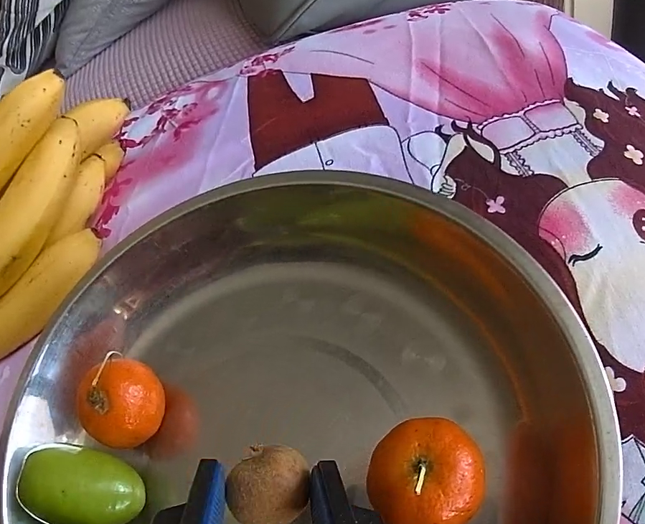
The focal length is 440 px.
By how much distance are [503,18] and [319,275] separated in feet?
0.883

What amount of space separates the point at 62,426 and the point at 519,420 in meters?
0.184

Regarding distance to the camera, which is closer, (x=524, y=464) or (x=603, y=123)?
(x=524, y=464)

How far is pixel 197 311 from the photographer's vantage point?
0.615 feet

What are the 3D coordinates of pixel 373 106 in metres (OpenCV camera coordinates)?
(0.031, -0.092, 0.248)

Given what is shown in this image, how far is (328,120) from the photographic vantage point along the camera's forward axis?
0.249 metres

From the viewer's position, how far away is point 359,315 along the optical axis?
17.0cm

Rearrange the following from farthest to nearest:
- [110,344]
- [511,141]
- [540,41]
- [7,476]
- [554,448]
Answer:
1. [540,41]
2. [511,141]
3. [110,344]
4. [7,476]
5. [554,448]

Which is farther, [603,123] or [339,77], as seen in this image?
[339,77]

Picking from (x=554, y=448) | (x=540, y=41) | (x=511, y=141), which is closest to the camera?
(x=554, y=448)

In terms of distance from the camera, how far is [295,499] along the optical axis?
105 mm

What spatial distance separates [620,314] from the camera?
0.461ft

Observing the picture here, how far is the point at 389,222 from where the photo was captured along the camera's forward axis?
0.539ft

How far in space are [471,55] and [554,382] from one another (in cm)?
22.3

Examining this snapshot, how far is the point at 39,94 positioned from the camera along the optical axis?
0.186 m

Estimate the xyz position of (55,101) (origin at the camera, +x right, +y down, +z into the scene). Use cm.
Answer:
(-13.7, -9.5, 19.6)

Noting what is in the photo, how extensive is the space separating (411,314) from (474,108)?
0.135 metres

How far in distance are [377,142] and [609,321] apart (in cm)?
14.3

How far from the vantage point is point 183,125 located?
29.3 cm

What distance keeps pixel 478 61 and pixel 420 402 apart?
22.0cm

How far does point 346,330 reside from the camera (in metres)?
0.168

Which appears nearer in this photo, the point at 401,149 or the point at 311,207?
the point at 311,207

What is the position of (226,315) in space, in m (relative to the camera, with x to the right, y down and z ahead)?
(-0.041, 0.023, 0.184)
